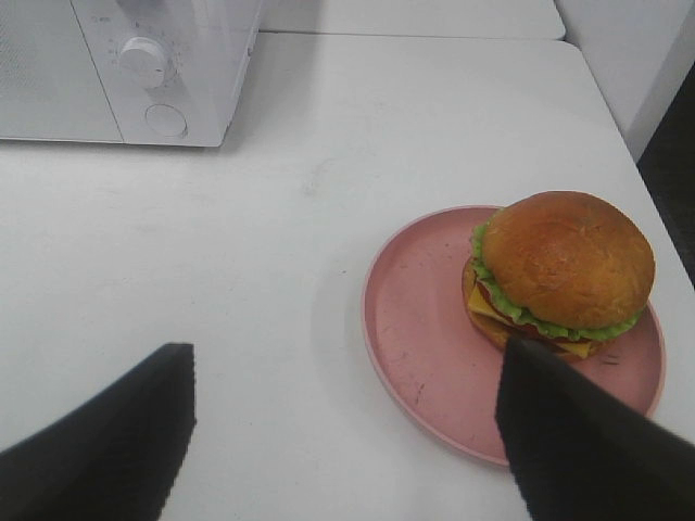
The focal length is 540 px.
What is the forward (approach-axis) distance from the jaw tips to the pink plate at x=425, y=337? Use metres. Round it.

Roughly 0.24 m.

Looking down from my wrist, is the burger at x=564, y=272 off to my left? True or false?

false

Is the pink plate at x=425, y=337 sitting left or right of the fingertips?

Should be right.

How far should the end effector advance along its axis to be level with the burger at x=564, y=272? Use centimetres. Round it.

Something like 19 cm.

